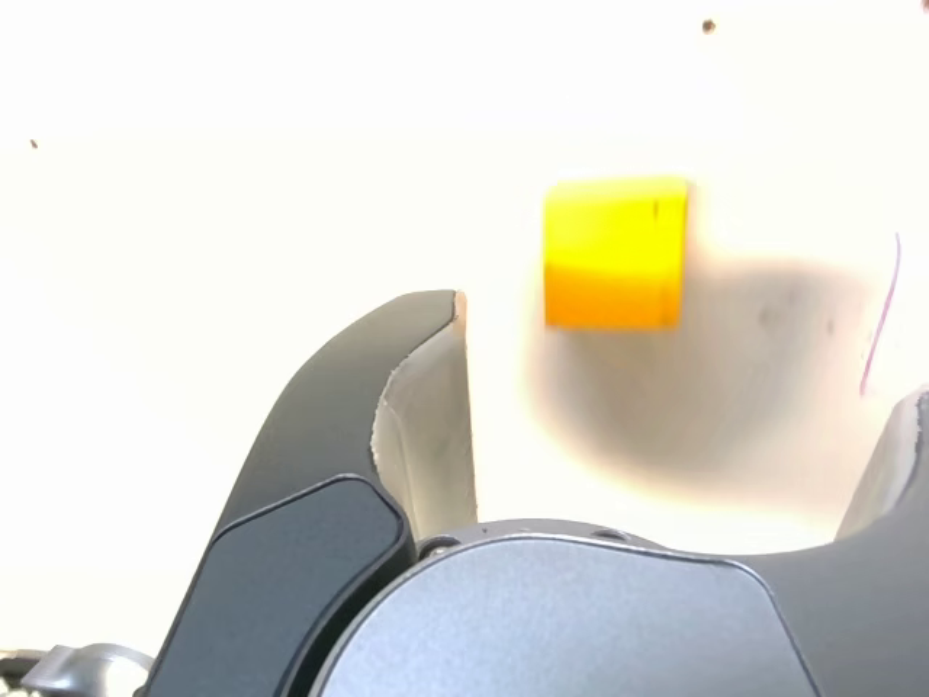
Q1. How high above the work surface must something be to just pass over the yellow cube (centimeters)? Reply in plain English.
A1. It reaches 3.8cm.

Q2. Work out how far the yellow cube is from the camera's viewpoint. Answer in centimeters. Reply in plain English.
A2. Looks like 16.5cm.

